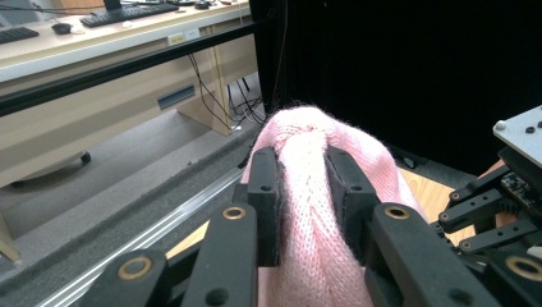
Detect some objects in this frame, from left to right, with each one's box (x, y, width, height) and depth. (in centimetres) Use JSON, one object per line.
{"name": "white desk", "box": [0, 1, 257, 257], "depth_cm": 102.3}
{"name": "black computer mouse", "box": [51, 23, 21, 12], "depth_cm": 109.6}
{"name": "black computer keyboard", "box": [81, 4, 98, 23], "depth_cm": 125.9}
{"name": "black curtain", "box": [286, 0, 256, 174], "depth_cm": 112.0}

